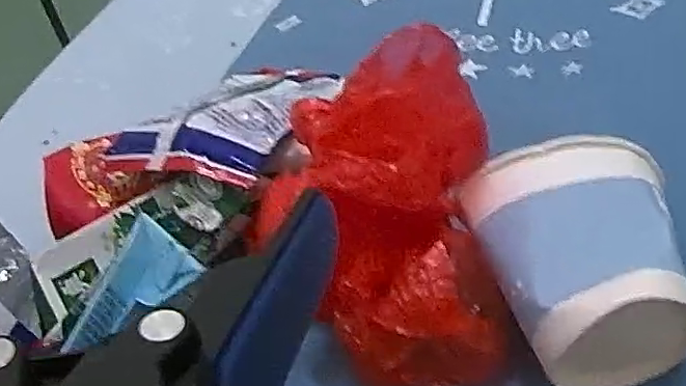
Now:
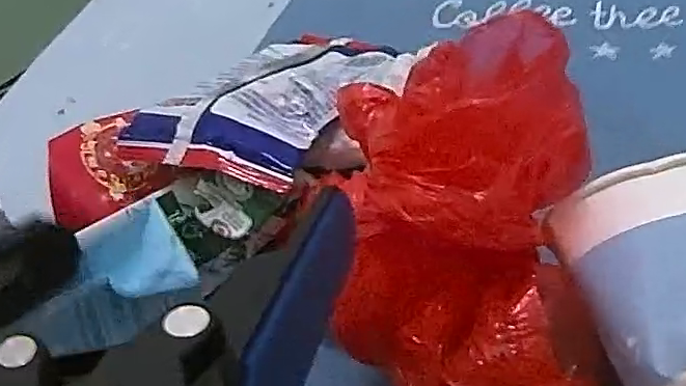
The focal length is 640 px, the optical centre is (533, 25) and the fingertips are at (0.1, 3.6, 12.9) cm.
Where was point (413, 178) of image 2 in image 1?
[343, 154]
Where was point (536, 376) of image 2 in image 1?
[445, 312]
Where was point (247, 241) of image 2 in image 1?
[218, 234]
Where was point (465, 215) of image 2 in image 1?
[383, 181]
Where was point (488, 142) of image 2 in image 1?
[400, 124]
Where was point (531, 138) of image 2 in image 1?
[435, 122]
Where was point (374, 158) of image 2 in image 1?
[315, 145]
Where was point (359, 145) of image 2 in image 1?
[308, 149]
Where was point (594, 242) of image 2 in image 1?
[492, 209]
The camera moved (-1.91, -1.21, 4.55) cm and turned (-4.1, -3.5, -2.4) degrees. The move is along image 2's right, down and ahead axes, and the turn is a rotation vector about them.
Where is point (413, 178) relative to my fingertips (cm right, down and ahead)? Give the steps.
In image 1: (343, 154)
Lens distortion: small
Corrected for the turn = (343, 154) rotated by (4.1, 3.5, 2.4) degrees = (383, 98)
Shift in y = 98 - 178 = -80 px
Pixels from centre = 98 - 25 = 73 px
Depth = (focal length * move down - pixels from centre * move ahead) / shift = (640 * (-1.21) - 73 * 4.55) / (-80) = (-774.4 - 332.15) / (-80) = -1106.55 / (-80) = 13.8 cm
Right of the camera: about -2.7 cm
Down from the camera: about 3.5 cm
From the fingertips = (right, down, depth) - fingertips = (-2.7, 3.5, 13.8) - (0.1, 3.6, 12.9) = (-2.8, -0.1, 0.9) cm
Is that point where the fingertips would close? maybe
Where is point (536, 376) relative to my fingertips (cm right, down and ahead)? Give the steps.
In image 1: (445, 312)
Lens distortion: too large to triangulate
Depth by eye: about 13.7 cm
Right of the camera: about 0.1 cm
Down from the camera: about 8.4 cm
From the fingertips = (right, down, depth) - fingertips = (0.1, 8.4, 13.7) - (0.1, 3.6, 12.9) = (0.0, 4.8, 0.8) cm
Is that point where the fingertips would close? no
